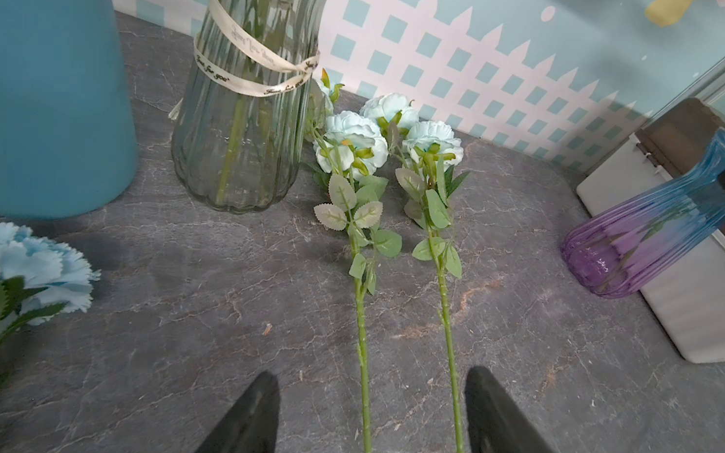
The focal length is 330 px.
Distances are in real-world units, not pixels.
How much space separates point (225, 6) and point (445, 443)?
0.313 metres

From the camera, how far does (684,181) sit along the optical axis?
0.378 m

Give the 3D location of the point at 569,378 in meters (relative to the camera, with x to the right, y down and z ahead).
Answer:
(0.221, 0.150, 0.353)

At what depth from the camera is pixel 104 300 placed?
0.706 ft

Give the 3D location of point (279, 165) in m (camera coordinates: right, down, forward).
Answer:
(-0.067, -0.047, 0.266)

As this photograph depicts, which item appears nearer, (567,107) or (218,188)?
(218,188)

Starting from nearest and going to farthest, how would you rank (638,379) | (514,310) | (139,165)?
(139,165) < (514,310) < (638,379)

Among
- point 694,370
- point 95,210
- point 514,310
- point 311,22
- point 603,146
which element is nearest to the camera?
point 311,22

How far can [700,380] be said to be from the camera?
46.3 centimetres

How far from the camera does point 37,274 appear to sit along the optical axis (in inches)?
6.71

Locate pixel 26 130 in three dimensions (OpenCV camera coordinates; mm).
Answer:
(-173, -47, 171)

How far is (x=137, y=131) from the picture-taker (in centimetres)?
29.1

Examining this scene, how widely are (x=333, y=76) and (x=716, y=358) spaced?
2.166ft

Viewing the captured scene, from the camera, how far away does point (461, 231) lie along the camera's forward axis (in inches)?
16.28

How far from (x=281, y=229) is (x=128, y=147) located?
12.7 cm

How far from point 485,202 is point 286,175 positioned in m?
0.309

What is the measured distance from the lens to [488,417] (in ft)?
0.258

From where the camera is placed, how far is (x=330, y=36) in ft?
1.479

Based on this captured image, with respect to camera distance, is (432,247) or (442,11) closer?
(432,247)

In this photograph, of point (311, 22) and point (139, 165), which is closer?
point (311, 22)

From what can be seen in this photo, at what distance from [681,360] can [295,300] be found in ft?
1.841

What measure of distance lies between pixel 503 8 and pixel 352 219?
40.2 cm

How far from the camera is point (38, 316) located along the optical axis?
0.185 metres
